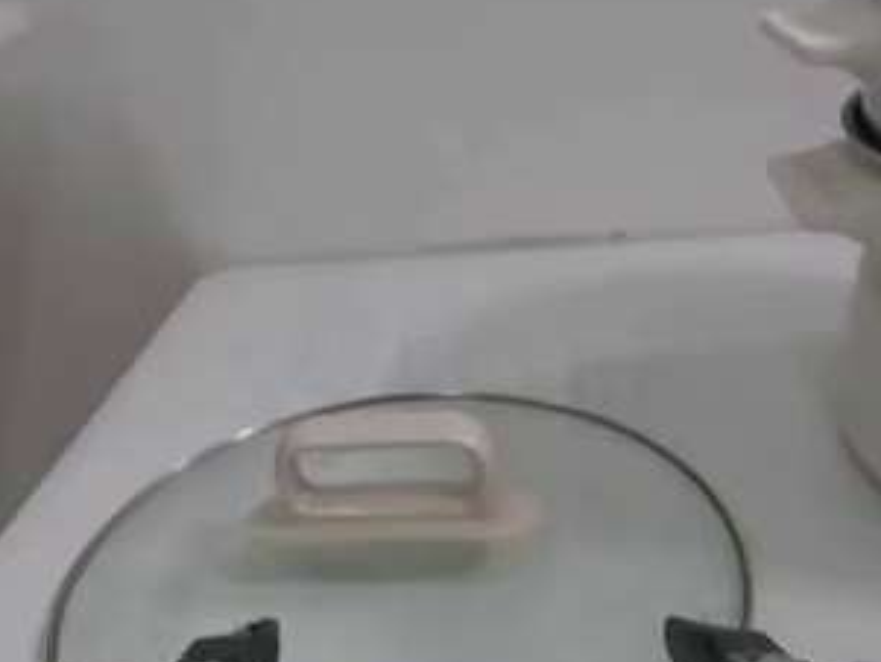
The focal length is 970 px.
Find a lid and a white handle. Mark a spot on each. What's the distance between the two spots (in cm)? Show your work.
Lid: pixel (469, 540), depth ≈ 41.5 cm
White handle: pixel (861, 33), depth ≈ 33.0 cm
Difference in the image plane ≈ 22.8 cm
Depth difference = 41.5 − 33.0 = 8.5 cm
Straight-line distance = √(difference in the image plane² + depth difference²) = √(22.8² + 8.5²) = 24.3 cm
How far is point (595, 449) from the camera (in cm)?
46.7
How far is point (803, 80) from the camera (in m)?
0.655
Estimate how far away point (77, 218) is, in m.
0.747
